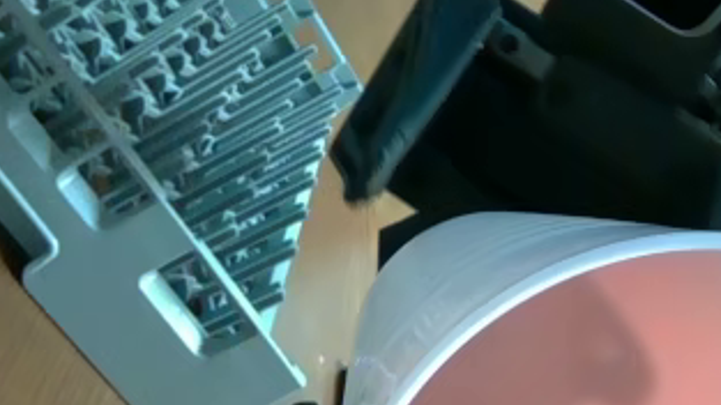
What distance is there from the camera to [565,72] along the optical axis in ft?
0.681

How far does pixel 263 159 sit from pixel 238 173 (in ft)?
0.091

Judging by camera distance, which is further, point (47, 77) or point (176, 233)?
point (176, 233)

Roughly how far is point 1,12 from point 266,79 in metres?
0.368

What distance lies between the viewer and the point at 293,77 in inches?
28.99

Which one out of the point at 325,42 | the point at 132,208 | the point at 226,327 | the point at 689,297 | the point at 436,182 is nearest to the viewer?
the point at 689,297

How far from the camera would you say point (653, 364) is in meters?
0.125

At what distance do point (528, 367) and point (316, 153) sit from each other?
524 mm

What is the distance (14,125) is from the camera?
1.214 feet

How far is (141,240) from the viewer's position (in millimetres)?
396

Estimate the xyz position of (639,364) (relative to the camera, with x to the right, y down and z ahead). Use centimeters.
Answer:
(4.6, 2.7, 12.6)

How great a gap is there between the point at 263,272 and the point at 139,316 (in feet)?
0.397

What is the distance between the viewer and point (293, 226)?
0.564m

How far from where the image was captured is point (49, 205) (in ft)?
1.271

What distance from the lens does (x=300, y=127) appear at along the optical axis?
26.67 inches

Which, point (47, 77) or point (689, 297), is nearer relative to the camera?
point (689, 297)

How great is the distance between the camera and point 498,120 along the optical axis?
8.76 inches

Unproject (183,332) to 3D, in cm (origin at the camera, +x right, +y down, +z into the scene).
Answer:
(-10.1, 7.3, 42.5)

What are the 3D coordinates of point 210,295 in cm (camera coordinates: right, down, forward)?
(-8.4, 5.2, 41.7)

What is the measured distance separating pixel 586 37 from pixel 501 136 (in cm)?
3.7

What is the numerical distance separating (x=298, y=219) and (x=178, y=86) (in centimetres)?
16.2

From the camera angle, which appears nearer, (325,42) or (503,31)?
(503,31)

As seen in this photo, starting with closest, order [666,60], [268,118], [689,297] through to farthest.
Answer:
[689,297] → [666,60] → [268,118]
